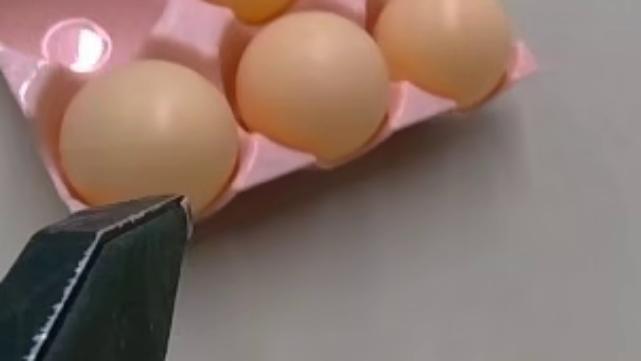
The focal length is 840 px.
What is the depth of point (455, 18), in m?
0.228
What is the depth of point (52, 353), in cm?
6.2
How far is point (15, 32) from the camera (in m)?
0.209
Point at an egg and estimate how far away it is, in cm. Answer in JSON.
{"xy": [313, 92], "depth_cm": 20.5}
